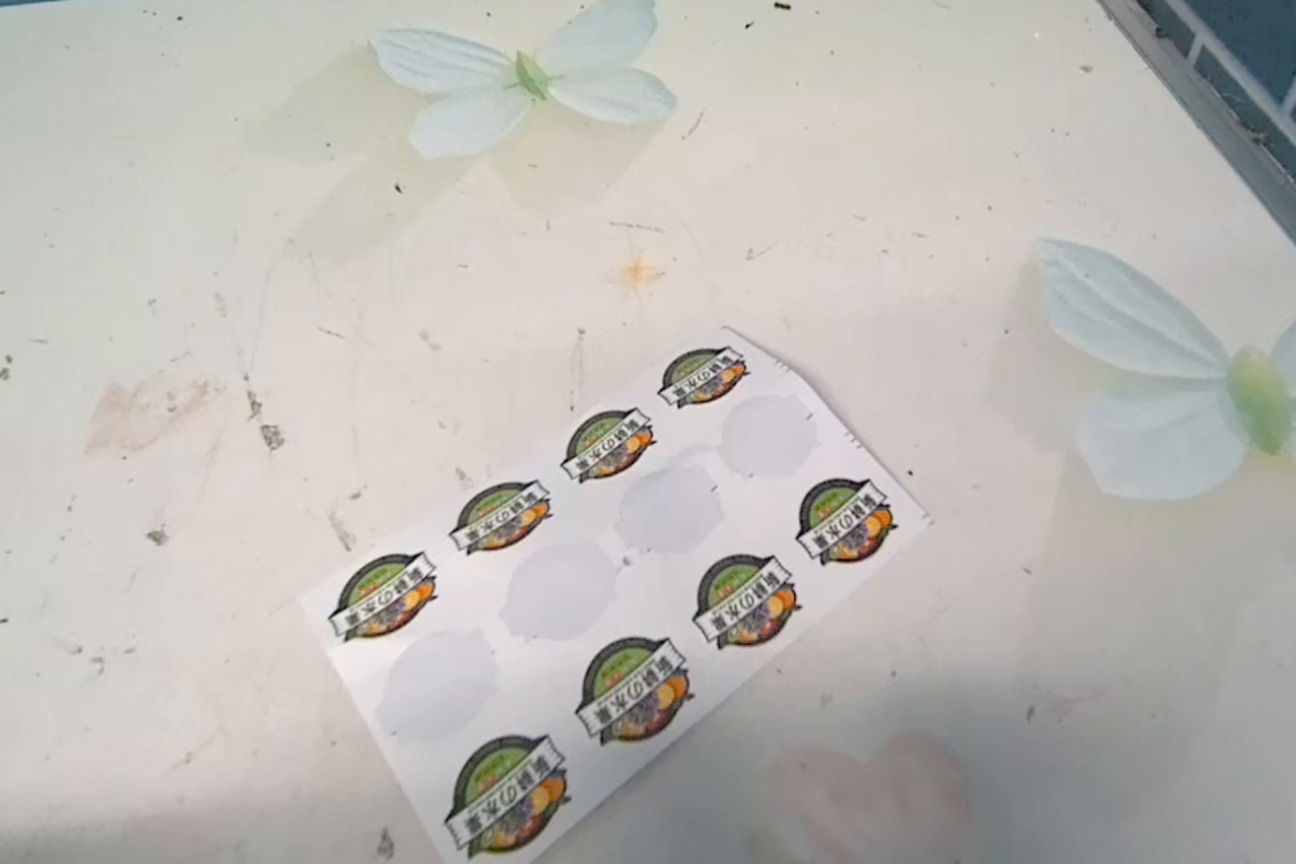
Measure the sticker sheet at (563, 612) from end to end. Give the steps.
Actual size ≈ 12.3 cm
Opposite edges: (385, 757), (824, 403)
Size in pixels = √((824 − 385)² + (757 − 403)²) = 564 px
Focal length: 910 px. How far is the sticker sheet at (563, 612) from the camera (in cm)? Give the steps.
Distance from the camera = focal length × actual size / size in pixels = 910 × 12.3 / 564 = 19.8 cm
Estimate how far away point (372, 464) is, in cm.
22.0
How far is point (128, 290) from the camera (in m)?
0.261
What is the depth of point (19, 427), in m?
0.231
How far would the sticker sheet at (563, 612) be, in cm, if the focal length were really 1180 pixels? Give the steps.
Distance from the camera = focal length × actual size / size in pixels = 1180 × 12.3 / 564 = 25.7 cm
